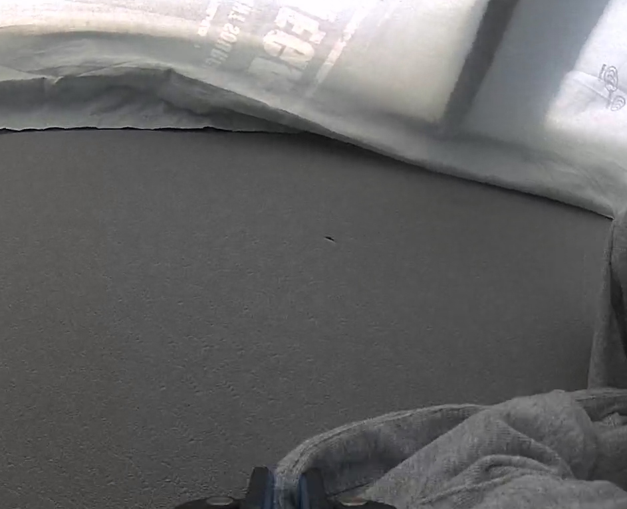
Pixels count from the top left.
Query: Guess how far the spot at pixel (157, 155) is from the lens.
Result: 25.4 cm
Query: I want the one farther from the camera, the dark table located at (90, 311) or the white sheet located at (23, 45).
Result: the white sheet
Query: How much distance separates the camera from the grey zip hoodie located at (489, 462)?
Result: 12.5 cm
